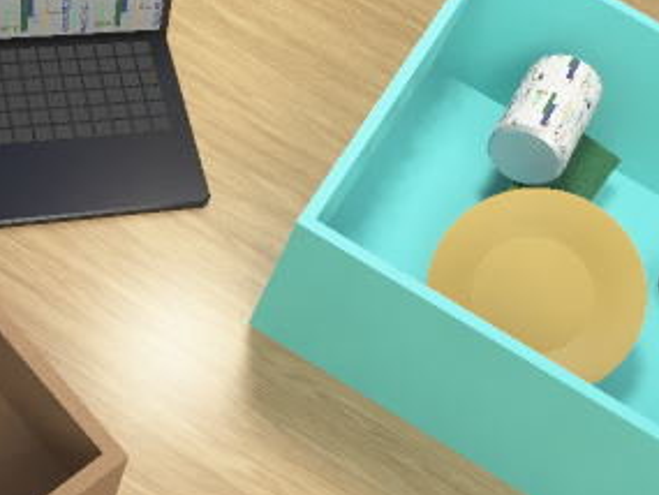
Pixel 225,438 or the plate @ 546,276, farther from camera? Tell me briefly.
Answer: The plate @ 546,276, by depth.
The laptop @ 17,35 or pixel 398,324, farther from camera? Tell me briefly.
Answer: The laptop @ 17,35, by depth.
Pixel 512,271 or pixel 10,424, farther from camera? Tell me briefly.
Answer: Pixel 512,271, by depth.
